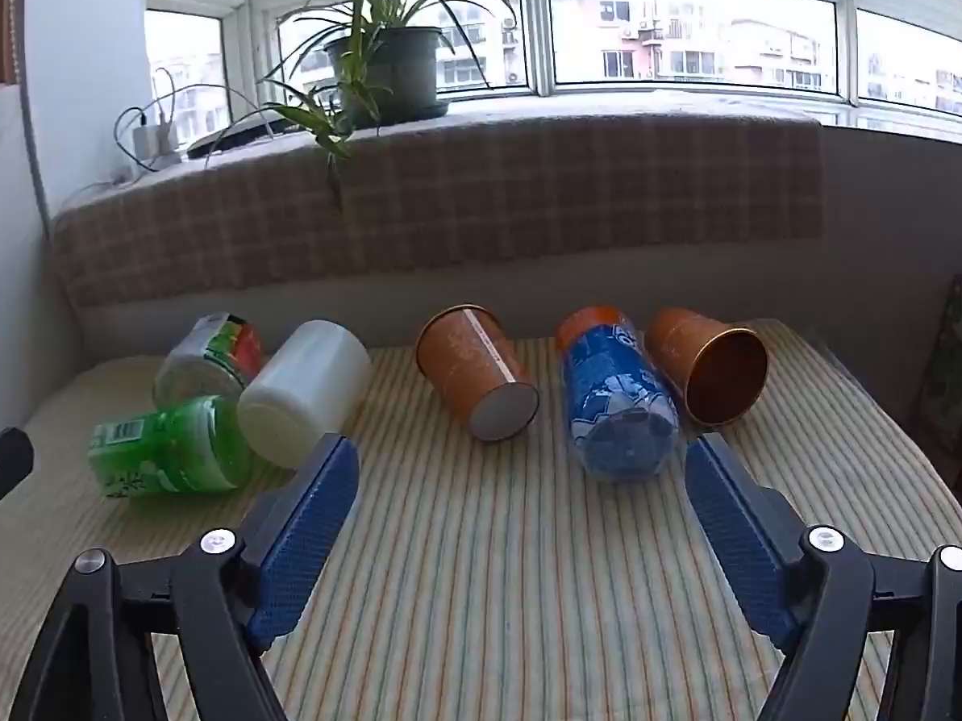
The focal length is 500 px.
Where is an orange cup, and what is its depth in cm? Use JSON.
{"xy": [480, 371], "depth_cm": 32.3}
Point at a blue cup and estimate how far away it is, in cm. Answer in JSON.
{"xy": [617, 407], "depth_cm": 26.7}
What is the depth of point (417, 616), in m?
0.213
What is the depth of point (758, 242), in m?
0.479
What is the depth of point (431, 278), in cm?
48.5
